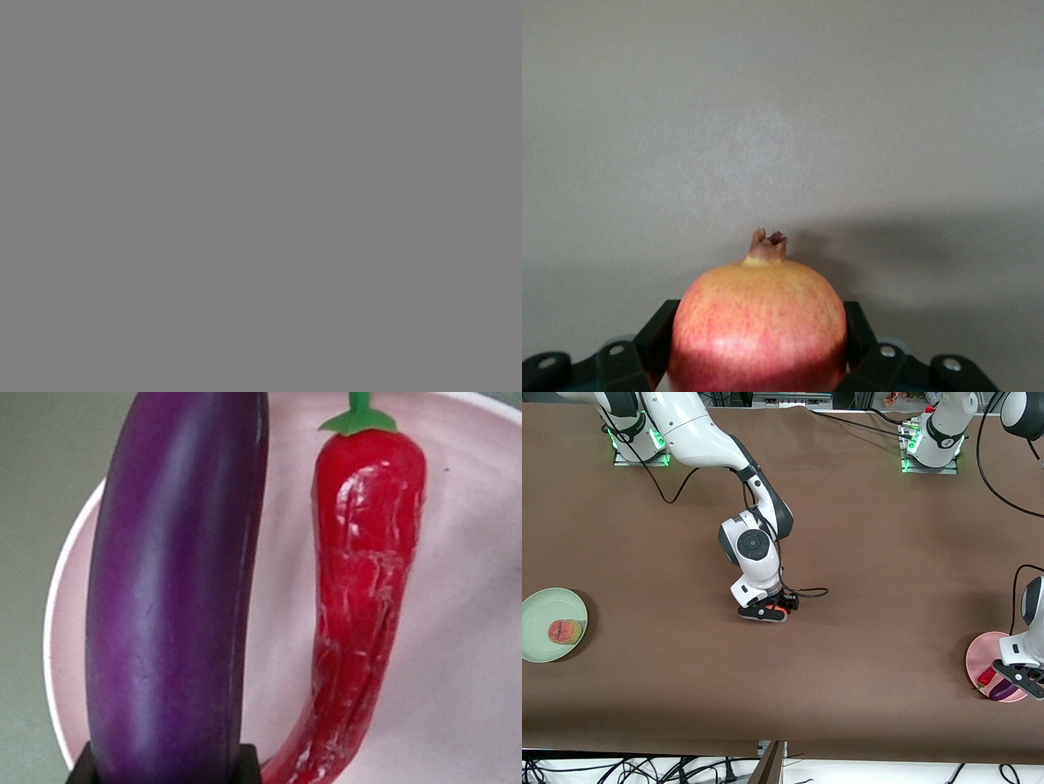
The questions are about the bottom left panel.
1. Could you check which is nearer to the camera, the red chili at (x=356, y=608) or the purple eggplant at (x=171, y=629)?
Looks like the purple eggplant.
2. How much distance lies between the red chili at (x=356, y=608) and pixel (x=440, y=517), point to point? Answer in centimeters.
About 4.0 centimeters.
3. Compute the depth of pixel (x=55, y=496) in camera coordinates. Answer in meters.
Somewhere near 0.210 meters.
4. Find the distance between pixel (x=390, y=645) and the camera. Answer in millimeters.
Roughly 174 millimeters from the viewpoint.
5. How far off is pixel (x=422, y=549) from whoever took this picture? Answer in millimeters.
Pixel (x=422, y=549) sits about 179 millimeters away.
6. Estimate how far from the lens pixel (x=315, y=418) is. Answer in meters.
Looks like 0.167 meters.
